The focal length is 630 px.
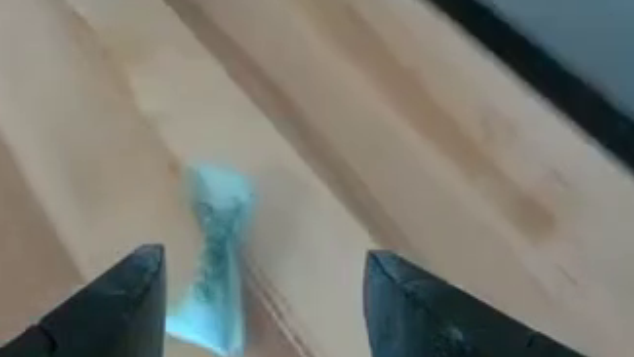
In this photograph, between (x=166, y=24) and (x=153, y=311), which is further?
(x=166, y=24)

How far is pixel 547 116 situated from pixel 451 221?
0.067 meters

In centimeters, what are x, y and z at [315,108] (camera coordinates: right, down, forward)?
(-0.2, -2.8, 25.5)

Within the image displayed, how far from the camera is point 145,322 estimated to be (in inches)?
3.28

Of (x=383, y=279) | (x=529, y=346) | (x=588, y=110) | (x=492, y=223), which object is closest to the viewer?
(x=529, y=346)

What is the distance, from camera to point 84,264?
20.8cm

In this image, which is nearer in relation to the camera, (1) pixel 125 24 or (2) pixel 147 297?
(2) pixel 147 297

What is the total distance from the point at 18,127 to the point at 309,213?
11.9cm

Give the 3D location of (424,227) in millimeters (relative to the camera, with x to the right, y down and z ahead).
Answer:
(37, 17, 231)

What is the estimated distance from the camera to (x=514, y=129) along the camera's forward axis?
0.260 metres

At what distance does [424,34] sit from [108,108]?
140 millimetres

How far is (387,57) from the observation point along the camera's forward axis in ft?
0.902

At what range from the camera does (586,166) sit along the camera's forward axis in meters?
0.254

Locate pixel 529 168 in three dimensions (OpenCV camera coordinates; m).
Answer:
(0.078, -0.004, 0.250)

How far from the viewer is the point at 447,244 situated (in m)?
0.228

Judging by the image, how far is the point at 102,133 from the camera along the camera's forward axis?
23.8 cm

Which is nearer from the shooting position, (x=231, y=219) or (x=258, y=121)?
(x=231, y=219)

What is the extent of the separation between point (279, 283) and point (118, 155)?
0.262 feet

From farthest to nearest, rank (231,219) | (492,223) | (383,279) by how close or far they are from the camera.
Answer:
(492,223), (231,219), (383,279)

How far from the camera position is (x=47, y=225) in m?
0.214

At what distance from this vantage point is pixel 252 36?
0.274 m

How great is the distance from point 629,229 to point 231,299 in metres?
0.143

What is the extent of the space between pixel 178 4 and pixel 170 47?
0.027 meters
